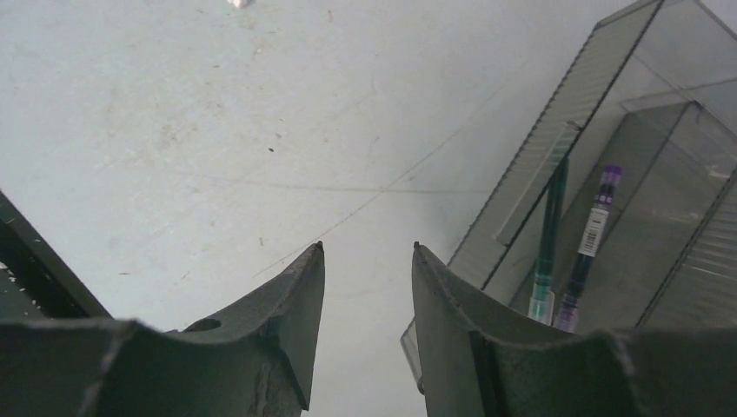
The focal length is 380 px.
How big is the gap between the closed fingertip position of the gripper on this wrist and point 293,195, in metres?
0.134

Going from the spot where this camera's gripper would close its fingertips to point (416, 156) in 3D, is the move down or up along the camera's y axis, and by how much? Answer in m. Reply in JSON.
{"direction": "up", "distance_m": 0.055}

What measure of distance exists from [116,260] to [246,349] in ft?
0.837

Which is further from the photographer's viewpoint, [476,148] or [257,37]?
[476,148]

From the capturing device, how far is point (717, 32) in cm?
19.1

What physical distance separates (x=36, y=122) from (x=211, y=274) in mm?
147

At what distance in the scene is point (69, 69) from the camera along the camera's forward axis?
0.778 feet

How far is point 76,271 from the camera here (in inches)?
9.95

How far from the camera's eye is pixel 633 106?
290 mm

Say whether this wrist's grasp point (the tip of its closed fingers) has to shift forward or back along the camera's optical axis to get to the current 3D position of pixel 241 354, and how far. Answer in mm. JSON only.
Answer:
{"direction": "back", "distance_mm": 97}

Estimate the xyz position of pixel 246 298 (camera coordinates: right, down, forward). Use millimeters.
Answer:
(-31, 22, 92)

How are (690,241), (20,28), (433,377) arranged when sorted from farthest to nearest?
(20,28) → (690,241) → (433,377)

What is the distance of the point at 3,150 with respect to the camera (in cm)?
23.7

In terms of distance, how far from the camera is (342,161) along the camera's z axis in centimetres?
27.1

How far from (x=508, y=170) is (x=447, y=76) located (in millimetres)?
91

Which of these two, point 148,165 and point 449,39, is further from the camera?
point 449,39

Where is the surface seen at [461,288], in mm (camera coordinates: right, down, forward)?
(24, 21, 98)

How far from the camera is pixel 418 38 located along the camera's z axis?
0.269 m

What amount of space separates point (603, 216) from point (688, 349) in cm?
23.1

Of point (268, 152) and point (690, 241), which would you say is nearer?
point (690, 241)

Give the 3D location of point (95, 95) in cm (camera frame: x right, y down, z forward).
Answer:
(-18.0, -7.4, 24.1)

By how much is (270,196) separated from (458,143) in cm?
14.4

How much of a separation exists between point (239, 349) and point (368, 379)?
27.0cm

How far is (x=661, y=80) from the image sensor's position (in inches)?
9.52

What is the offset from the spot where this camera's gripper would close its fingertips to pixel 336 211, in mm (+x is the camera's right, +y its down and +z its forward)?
(-24, -15, 126)

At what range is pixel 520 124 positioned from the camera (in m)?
0.288

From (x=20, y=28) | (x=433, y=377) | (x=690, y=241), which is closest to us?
(x=433, y=377)
